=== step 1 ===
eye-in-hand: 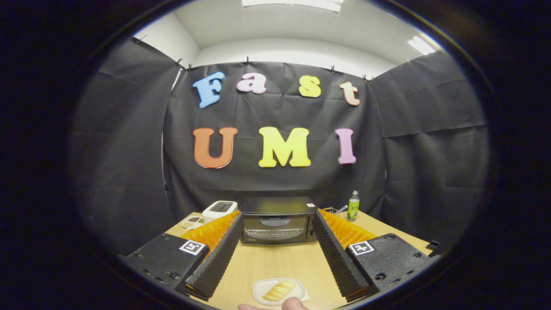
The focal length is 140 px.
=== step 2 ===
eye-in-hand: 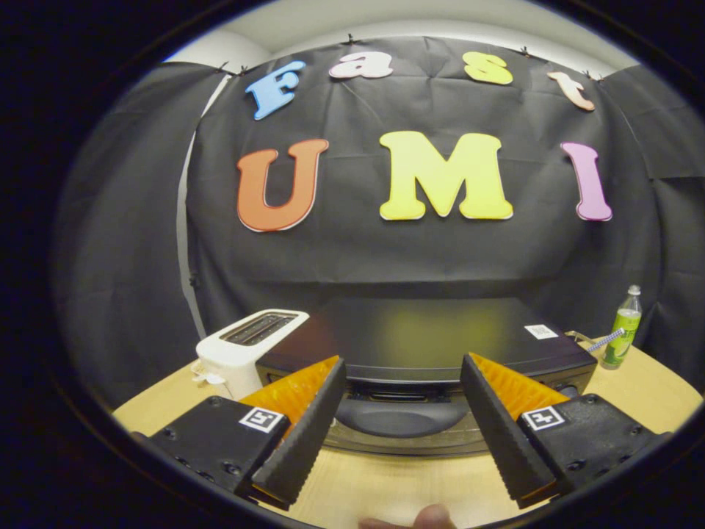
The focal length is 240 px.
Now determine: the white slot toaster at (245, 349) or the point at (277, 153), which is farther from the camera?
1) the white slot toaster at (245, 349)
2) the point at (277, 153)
2
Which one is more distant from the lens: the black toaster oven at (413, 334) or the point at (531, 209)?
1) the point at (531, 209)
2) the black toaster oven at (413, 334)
1
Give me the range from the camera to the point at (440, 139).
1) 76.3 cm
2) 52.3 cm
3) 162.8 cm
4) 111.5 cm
2
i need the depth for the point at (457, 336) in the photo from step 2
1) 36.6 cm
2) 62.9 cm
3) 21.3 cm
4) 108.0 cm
3
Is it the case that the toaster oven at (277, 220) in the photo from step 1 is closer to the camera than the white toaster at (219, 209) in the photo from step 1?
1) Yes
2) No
1
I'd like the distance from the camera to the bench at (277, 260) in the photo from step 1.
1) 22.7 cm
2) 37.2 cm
2
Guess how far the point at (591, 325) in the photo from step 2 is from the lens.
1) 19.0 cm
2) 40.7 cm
2
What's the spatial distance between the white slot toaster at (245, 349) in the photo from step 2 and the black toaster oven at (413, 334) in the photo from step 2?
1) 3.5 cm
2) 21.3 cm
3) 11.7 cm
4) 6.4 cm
2
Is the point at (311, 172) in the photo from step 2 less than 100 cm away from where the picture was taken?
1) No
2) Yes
2
